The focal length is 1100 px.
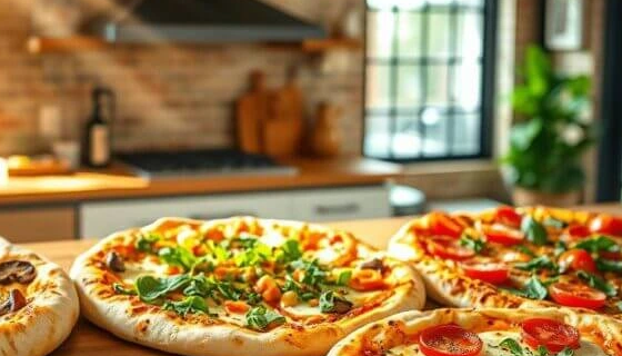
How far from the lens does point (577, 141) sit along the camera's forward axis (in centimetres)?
606

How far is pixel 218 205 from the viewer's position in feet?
15.2

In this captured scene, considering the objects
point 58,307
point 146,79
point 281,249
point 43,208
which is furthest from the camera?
point 146,79

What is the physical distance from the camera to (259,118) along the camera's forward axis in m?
5.53

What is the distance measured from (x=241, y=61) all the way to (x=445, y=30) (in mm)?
1416

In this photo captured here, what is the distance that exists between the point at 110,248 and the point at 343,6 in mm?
3437

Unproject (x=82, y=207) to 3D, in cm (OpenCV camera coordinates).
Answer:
(-92, 12, 438)

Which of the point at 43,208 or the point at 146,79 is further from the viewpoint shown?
the point at 146,79

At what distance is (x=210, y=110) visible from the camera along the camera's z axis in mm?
5465

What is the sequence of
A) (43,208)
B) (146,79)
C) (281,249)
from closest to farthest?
(281,249) < (43,208) < (146,79)

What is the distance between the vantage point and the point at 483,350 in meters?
1.95

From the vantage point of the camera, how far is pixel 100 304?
2.11 metres

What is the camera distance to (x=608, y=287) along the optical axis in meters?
2.35

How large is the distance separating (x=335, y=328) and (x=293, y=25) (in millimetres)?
2998

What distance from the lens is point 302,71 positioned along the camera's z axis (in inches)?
223

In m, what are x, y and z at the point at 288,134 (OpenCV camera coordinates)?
(-0.12, -0.22, 5.57)

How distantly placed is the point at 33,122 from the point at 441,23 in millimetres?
2478

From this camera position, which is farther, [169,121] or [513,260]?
[169,121]

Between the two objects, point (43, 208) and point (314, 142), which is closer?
point (43, 208)

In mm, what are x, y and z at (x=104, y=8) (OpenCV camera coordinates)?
(-951, -783, 5037)

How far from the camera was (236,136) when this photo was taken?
5.55 m

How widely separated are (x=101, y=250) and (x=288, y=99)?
126 inches

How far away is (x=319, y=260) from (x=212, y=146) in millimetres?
3070
